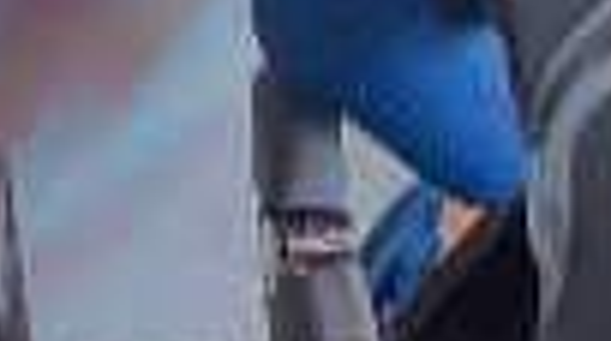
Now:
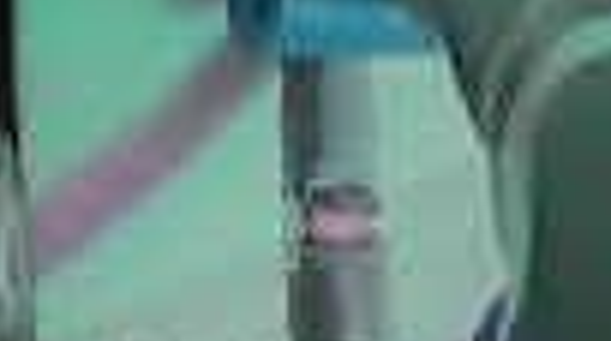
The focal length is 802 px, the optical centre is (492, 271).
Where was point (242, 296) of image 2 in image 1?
out of view
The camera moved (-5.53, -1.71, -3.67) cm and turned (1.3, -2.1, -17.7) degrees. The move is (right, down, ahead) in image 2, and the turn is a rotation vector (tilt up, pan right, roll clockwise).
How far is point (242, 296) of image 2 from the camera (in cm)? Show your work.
Same point in image 1: out of view, so can't triangulate
Estimated depth ≈ 19.7 cm
